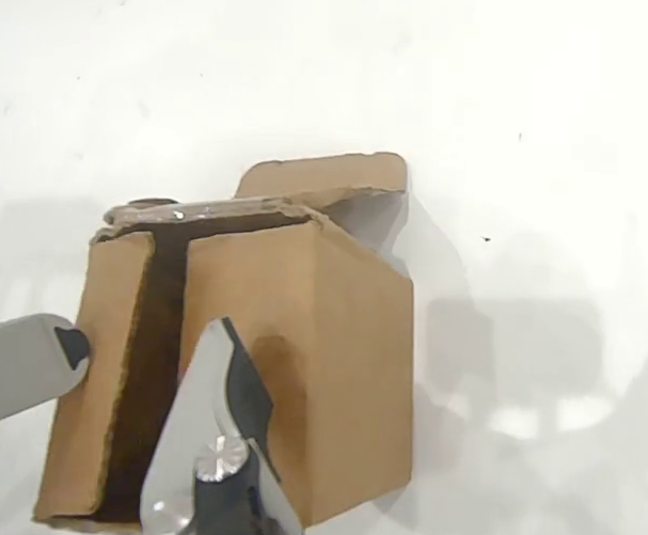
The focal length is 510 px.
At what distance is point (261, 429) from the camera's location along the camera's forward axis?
112 millimetres

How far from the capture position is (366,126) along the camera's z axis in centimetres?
24.0

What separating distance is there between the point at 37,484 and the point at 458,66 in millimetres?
267

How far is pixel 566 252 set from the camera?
18.6 centimetres

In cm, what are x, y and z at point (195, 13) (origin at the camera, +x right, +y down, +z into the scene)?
(-6.4, -13.6, 30.5)

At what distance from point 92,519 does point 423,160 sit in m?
0.17

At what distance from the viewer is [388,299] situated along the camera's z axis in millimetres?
183

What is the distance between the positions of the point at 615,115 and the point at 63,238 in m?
0.27

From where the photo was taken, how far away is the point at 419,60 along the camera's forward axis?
239 mm

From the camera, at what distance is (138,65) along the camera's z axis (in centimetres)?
31.0

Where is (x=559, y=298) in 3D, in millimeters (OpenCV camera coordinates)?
(91, 11, 183)

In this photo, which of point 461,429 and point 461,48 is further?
point 461,48

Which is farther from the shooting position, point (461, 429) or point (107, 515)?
point (461, 429)

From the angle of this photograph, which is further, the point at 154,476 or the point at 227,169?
the point at 227,169

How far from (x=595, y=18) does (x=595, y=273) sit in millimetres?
118

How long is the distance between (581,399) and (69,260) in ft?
0.82

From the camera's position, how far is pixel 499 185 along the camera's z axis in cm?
20.6

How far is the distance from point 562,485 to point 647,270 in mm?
86

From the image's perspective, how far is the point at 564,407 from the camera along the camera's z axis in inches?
6.77

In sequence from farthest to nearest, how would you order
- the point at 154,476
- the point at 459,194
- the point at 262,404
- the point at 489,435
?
1. the point at 459,194
2. the point at 489,435
3. the point at 262,404
4. the point at 154,476

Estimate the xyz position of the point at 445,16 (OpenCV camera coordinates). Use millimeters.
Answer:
(58, -119, 240)

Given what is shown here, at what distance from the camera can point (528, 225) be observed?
19.6 cm

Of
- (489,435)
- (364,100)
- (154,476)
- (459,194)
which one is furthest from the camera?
(364,100)
